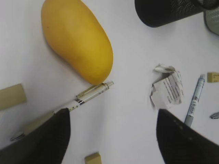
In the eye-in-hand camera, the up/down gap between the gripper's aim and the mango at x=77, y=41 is 4.2 cm up.
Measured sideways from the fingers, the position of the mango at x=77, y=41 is 3.8 cm to the left.
